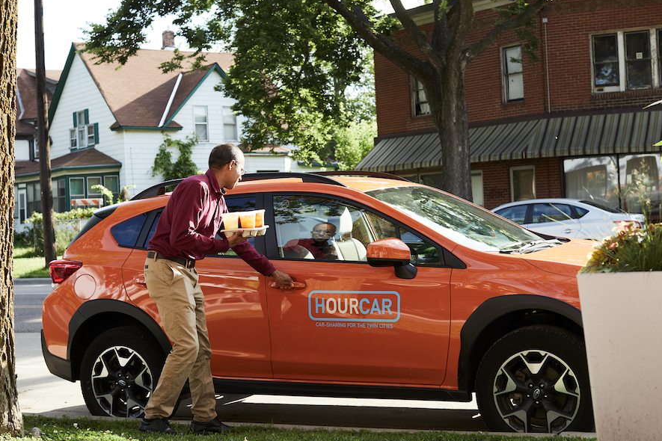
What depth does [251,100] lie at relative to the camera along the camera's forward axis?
22.1 metres

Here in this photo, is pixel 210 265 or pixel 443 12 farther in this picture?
pixel 443 12

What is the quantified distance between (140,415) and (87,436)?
0.83 m

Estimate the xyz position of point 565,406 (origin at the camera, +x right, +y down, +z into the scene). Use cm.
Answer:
(148, 117, 485)

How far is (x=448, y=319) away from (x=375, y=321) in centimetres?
50

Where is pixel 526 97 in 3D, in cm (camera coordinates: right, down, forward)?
(565, -356, 2227)

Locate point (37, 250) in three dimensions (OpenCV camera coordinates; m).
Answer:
(-11.58, 1.20, 30.32)

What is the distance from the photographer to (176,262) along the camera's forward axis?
17.0ft

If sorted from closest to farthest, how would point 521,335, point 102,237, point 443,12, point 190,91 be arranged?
1. point 521,335
2. point 102,237
3. point 443,12
4. point 190,91

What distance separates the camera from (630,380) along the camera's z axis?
3047 mm

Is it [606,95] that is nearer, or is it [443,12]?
[443,12]

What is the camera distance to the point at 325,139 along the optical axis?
2835 centimetres

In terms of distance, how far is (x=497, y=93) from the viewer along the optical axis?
75.2 ft

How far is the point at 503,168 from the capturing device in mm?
22448

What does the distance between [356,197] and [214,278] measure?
1211 millimetres

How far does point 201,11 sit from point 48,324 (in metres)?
12.9

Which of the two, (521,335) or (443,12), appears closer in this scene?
(521,335)

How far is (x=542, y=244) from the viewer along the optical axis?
5.58 m

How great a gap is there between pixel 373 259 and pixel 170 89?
115 feet

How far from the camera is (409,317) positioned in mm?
5130

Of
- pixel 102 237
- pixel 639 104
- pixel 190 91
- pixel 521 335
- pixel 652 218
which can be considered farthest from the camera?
pixel 190 91

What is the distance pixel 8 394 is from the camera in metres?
4.95

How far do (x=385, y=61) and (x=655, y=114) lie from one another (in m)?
9.05
